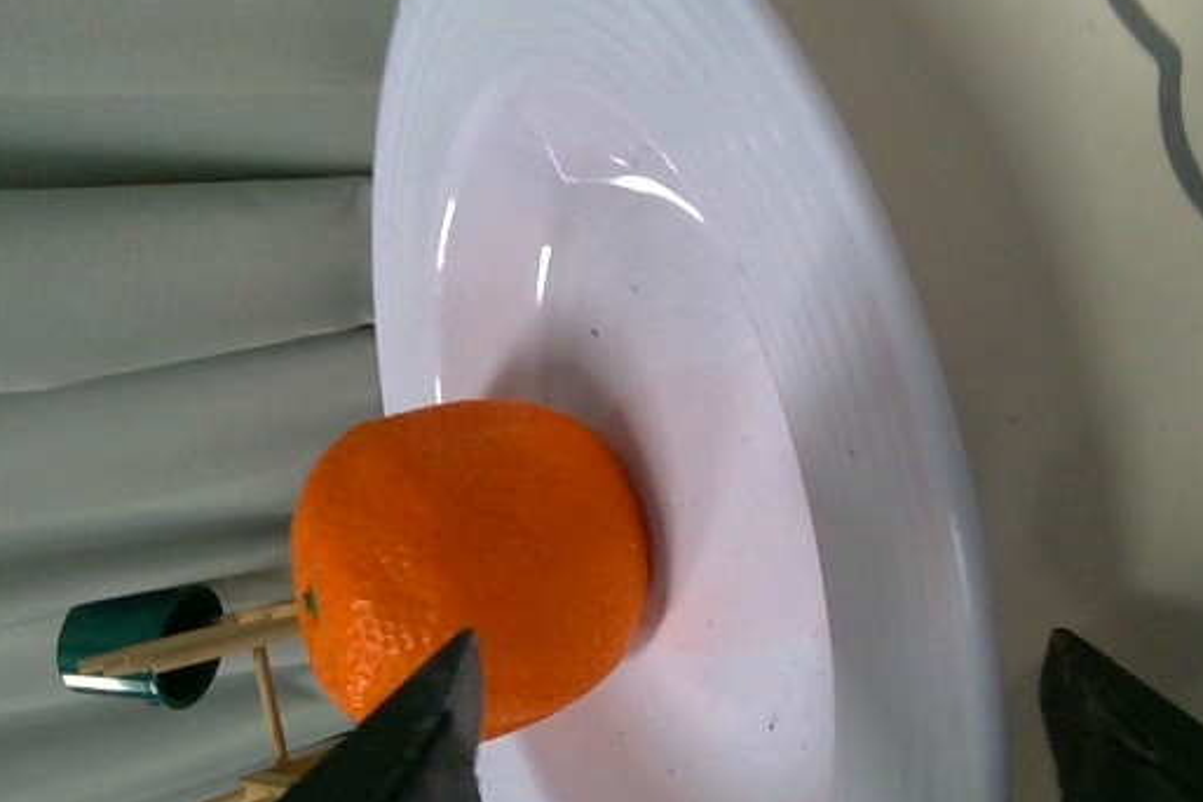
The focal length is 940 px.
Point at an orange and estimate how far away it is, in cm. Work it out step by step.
Position in the image: (486, 514)
Endpoints: (294, 569), (646, 569)
Size in pixels = 646 - 294 = 352 px
Physical size ≈ 6.9 cm
Distance from the camera = focal length * physical size / size in pixels = 940 * 6.9 / 352 = 18.4 cm
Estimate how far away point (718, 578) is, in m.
0.18
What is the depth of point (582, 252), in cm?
19.5
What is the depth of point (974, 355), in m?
0.11
